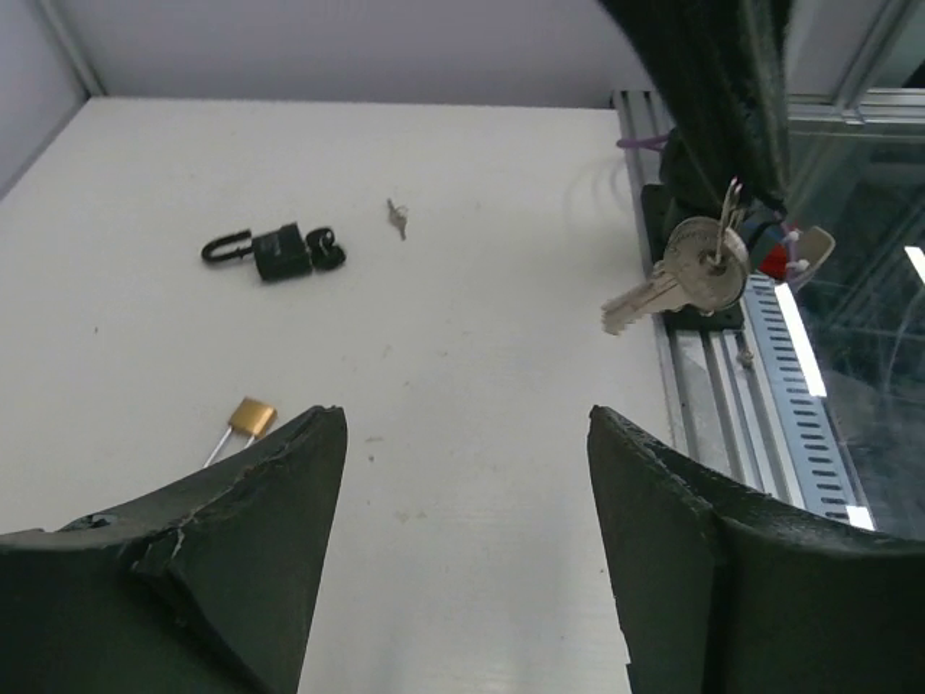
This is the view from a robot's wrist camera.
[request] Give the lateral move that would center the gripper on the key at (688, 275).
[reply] Right 5.1 centimetres
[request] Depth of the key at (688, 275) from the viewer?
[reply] 12.9 centimetres
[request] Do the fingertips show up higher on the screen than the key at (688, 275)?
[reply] No
